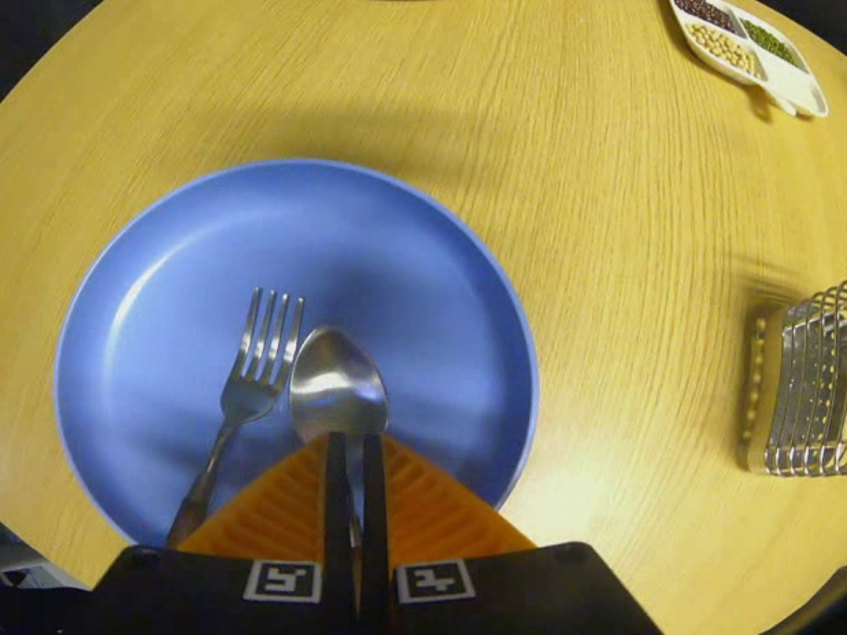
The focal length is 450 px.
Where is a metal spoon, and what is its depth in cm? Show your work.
Position in the image: (333, 384)
Edge pixels: (289, 384), (383, 384)
Size in pixels = 383 − 289 = 94 px
Actual size ≈ 3.6 cm
Depth = focal length × actual size / size in pixels = 450 × 3.6 / 94 = 17.2 cm
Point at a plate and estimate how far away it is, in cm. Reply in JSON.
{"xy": [315, 229], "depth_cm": 19.9}
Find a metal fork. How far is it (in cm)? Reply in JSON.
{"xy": [267, 339], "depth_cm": 18.5}
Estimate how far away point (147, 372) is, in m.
0.184
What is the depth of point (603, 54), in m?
0.240
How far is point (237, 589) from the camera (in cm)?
5.5
